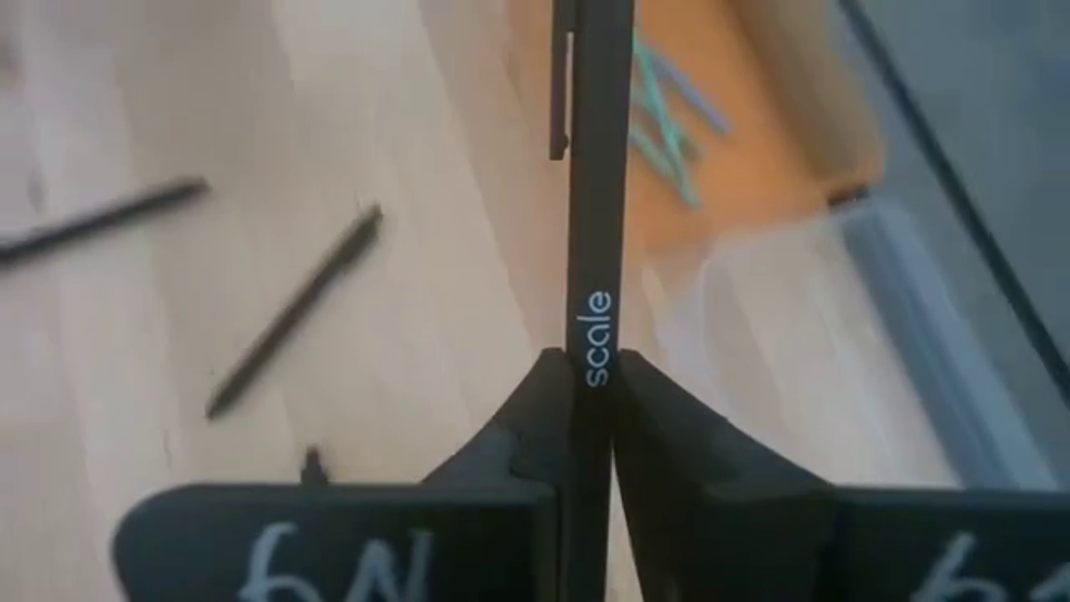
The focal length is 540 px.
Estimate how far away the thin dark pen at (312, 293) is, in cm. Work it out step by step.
True span: about 14.8 cm
Edge pixels: (209, 418), (380, 212)
Span in the image = sqrt((380 - 209)^2 + (418 - 212)^2) = 268 px
Depth = focal length * true span / span in the image = 540 * 14.8 / 268 = 29.8 cm
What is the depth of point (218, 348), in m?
0.295
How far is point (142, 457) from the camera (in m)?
0.274
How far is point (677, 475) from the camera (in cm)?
6.8
